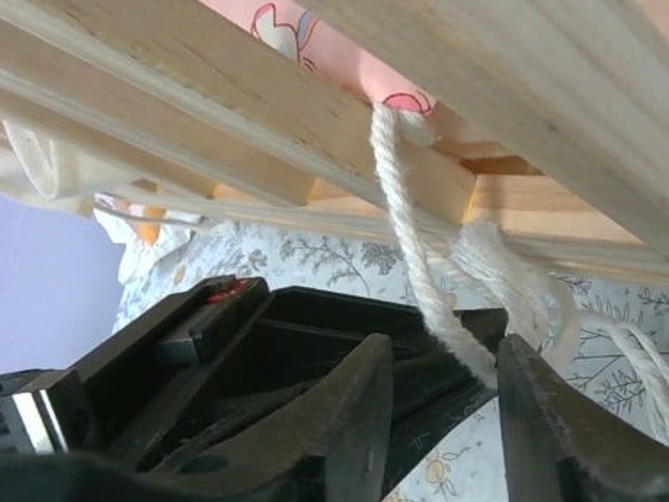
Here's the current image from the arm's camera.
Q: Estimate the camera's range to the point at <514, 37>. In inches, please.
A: Along the camera's viewing axis, the point at <514, 37> is 2.9 inches out.
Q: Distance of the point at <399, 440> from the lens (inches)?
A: The z-distance from the camera to the point at <399, 440> is 6.2 inches.
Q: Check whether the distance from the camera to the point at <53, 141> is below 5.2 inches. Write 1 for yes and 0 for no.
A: 0
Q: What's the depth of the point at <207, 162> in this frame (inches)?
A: The range from the camera to the point at <207, 162> is 9.1 inches.
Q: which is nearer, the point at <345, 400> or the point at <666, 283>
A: Between the point at <345, 400> and the point at <666, 283>, the lens is nearest to the point at <345, 400>.
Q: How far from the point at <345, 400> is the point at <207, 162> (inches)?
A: Between the point at <207, 162> and the point at <345, 400>, the distance is 5.7 inches.
